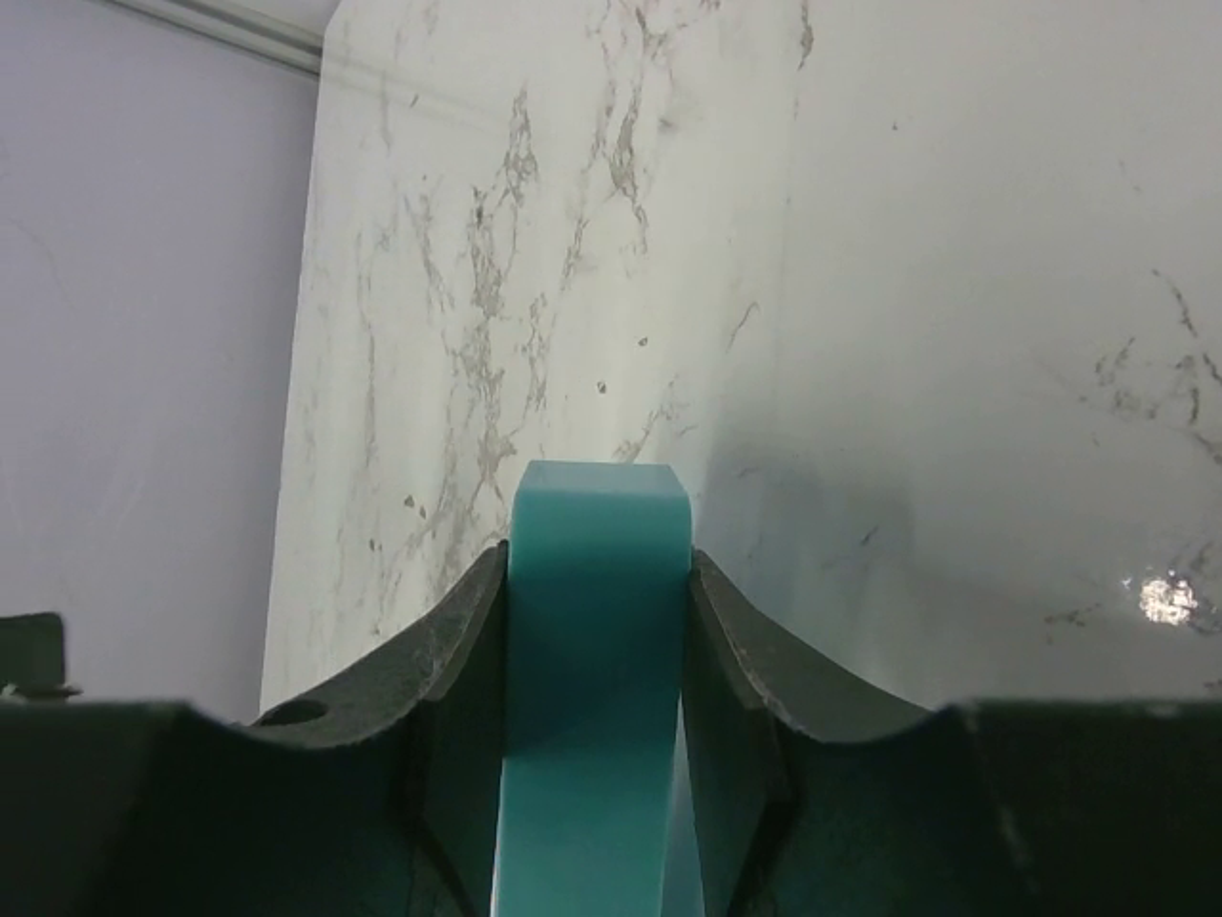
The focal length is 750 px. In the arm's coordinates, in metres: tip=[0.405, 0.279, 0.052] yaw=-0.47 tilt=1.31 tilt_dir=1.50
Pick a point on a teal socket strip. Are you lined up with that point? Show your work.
Teal socket strip: at (600, 533)
Where the gripper would land if it went straight down: (745, 573)
Gap right in the picture ≈ 0.021 m (measured in the arm's xy plane; from this camera angle, the point appears left of the landing spot)
Gap up in the picture ≈ 0.003 m
Picture right, in the arm's axes = (cos(yaw), sin(yaw)) = (cos(-0.47), sin(-0.47)) = (0.892, -0.453)
Picture up, in the arm's axes = (-sin(yaw), cos(yaw)) = (0.453, 0.892)
Move = gap right × picture right + gap up × picture up = 0.021 × (0.892, -0.453) + 0.003 × (0.453, 0.892) = (0.020, -0.007) m
Goal = tip + move = (0.405, 0.279) + (0.020, -0.007) = (0.425, 0.272) m
Distance to move = √(0.020² + (-0.007)²) = 0.021 m
Lined up (within 0.02 m)? 0.021 ≥ 0.02, so no
